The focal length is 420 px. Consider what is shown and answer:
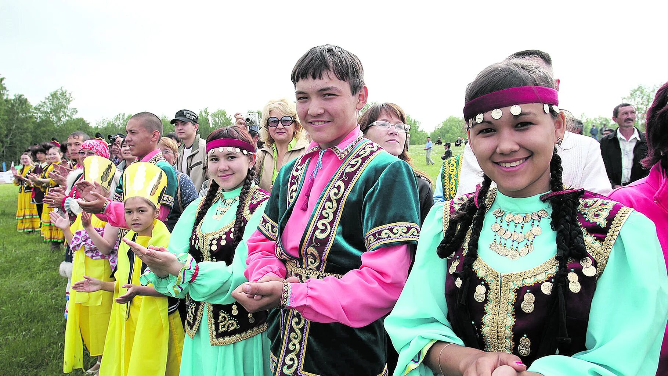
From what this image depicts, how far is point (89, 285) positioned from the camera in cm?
354

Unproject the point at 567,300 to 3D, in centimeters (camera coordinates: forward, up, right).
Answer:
(123, -32, 67)

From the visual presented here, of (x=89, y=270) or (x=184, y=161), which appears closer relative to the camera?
(x=89, y=270)

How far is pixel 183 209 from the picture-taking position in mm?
3936

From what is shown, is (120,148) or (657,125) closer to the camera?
(657,125)

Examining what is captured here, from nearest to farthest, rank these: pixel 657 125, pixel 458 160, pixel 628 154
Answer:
pixel 657 125, pixel 458 160, pixel 628 154

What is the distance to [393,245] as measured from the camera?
5.61ft

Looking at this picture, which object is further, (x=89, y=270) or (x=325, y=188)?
(x=89, y=270)

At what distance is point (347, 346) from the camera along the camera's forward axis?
6.02 ft

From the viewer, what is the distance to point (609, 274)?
1.21 metres

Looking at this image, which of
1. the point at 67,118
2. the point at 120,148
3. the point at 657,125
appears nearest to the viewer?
the point at 657,125

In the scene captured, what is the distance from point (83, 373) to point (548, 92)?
478 centimetres

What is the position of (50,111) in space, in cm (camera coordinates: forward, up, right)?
(5934, 1068, -3968)

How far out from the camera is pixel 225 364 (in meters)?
2.57

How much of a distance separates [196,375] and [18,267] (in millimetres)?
8274

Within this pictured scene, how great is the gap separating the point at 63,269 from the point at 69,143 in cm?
366

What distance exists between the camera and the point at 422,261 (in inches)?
58.8

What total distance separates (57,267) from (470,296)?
958 centimetres

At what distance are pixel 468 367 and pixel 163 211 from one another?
3.03 meters

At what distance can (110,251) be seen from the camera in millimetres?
4090

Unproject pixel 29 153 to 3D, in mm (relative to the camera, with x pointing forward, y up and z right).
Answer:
(16719, 1374, -12003)

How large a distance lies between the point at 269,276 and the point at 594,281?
4.03 feet

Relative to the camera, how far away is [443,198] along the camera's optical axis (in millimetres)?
2656
